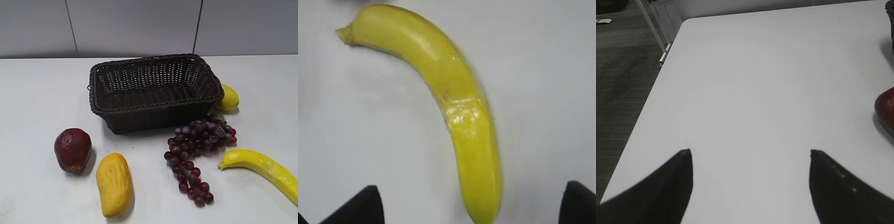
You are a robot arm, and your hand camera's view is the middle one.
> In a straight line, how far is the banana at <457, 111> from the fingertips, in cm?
roughly 11.9 cm
